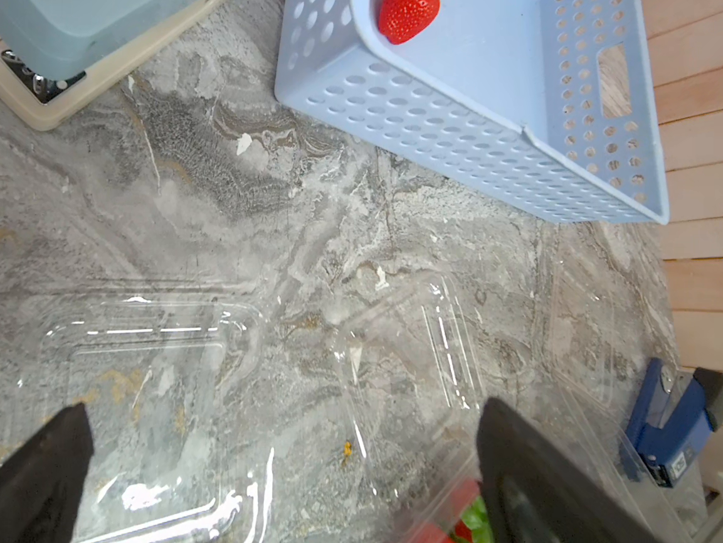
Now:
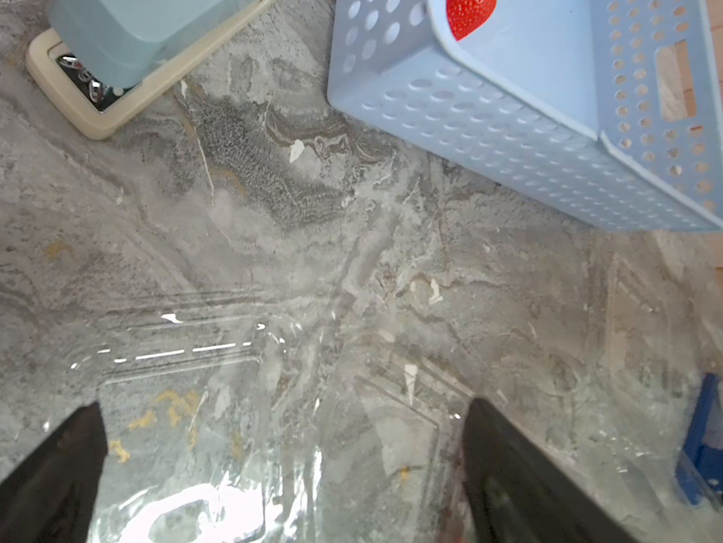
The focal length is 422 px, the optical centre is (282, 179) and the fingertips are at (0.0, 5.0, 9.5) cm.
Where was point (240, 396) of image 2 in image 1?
[184, 375]
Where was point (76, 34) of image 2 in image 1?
[10, 28]
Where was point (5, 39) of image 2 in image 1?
out of view
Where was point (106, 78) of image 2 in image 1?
[43, 71]
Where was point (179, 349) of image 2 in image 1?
[123, 331]
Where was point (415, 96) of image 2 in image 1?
[352, 92]
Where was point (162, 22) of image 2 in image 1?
[92, 18]
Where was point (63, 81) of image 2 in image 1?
[6, 75]
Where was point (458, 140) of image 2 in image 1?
[400, 134]
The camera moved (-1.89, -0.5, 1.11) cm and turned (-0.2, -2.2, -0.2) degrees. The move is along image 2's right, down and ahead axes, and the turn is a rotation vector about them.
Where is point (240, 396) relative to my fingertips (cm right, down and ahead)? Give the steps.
In image 1: (184, 375)
Lens distortion: small
Corrected for the turn = (184, 375) rotated by (0.2, 2.2, 0.2) degrees = (200, 371)
Disparity in x = 200 - 240 = -40 px
Pixels from centre = 200 - 282 = -82 px
Depth = (focal length · move right - pixels from centre · move ahead) / disparity = (422 · (-1.89) - (-82) · 1.11) / (-40) = (-797.58 - (-91.02)) / (-40) = -706.56 / (-40) = 17.7 cm
Right of the camera ≈ -1.7 cm
Down from the camera ≈ 8.5 cm
Offset = (right, down, depth) - fingertips = (-1.7, 8.5, 17.7) - (0.0, 5.0, 9.5) = (-1.7, 3.5, 8.2) cm
Between the fingers? no
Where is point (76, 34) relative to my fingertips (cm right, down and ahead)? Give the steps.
In image 1: (10, 28)
Lens distortion: small
Corrected for the turn = (10, 28) rotated by (0.2, 2.2, 0.2) degrees = (33, 29)
Disparity in x = 33 - 76 = -43 px
Pixels from centre = 33 - 282 = -249 px
Depth = (focal length · move right - pixels from centre · move ahead) / disparity = (422 · (-1.89) - (-249) · 1.11) / (-43) = (-797.58 - (-276.39)) / (-43) = -521.19 / (-43) = 12.1 cm
Right of the camera ≈ -5.9 cm
Down from the camera ≈ -3.9 cm
Offset = (right, down, depth) - fingertips = (-5.9, -3.9, 12.1) - (0.0, 5.0, 9.5) = (-5.9, -8.9, 2.6) cm
Between the fingers? no
